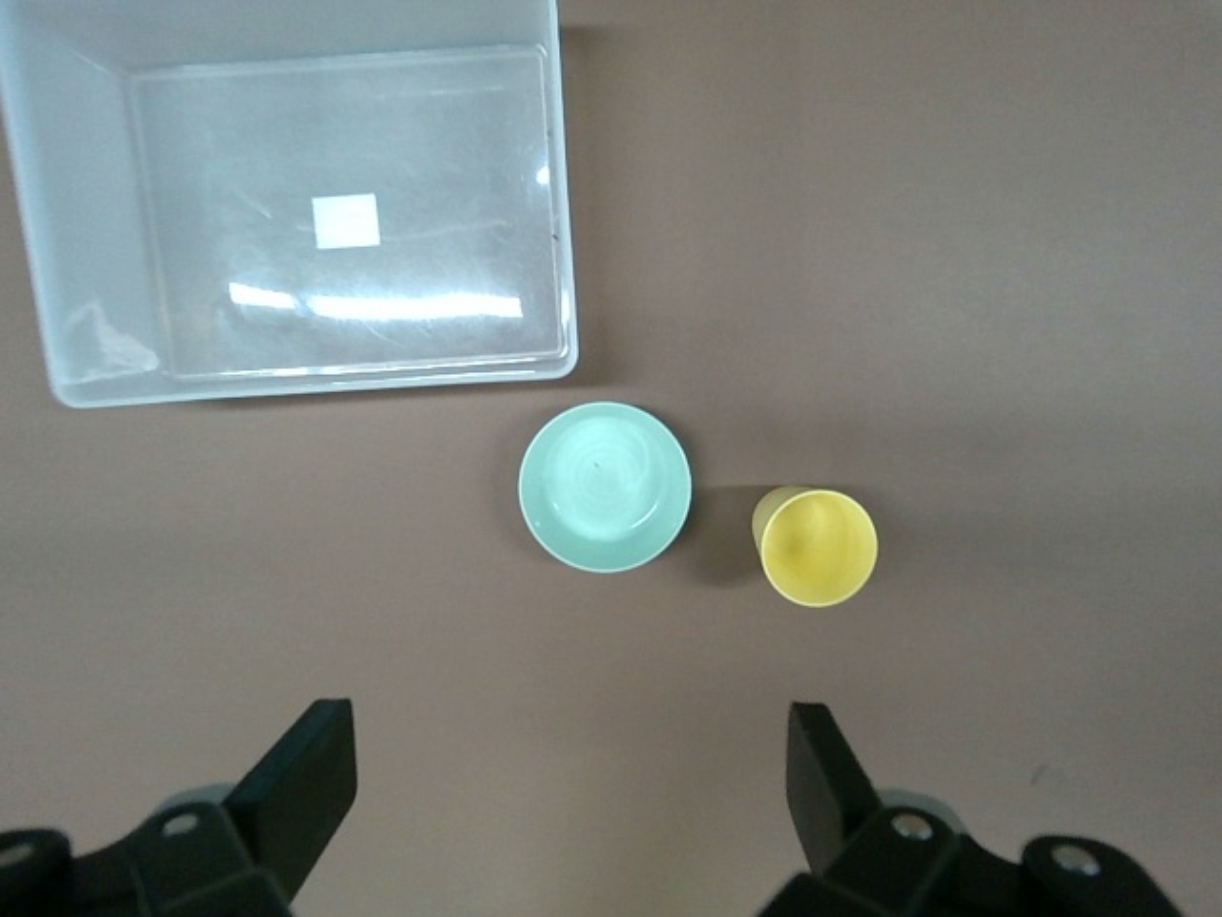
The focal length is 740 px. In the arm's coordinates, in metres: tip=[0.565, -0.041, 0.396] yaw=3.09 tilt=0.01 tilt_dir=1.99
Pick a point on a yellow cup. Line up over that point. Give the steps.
Yellow cup: pixel (816, 539)
Going straight down, the gripper lands at: (600, 497)
Gap right in the image ≈ 0.154 m
Gap up in the image ≈ -0.029 m
Image right, in the arm's axes = (cos(yaw), sin(yaw)) = (cos(3.09), sin(3.09)) = (-0.999, 0.052)
Image up, in the arm's axes = (-sin(yaw), cos(yaw)) = (-0.052, -0.999)
Move = gap right × image right + gap up × image up = 0.154 × (-0.999, 0.052) + (-0.029) × (-0.052, -0.999) = (-0.152, 0.037) m
New position = tip + move = (0.565, -0.041) + (-0.152, 0.037) = (0.413, -0.004) m
Distance to move = √((-0.152)² + 0.037²) = 0.156 m
Lined up before the move (within 0.02 m)? 0.156 ≥ 0.02, so no
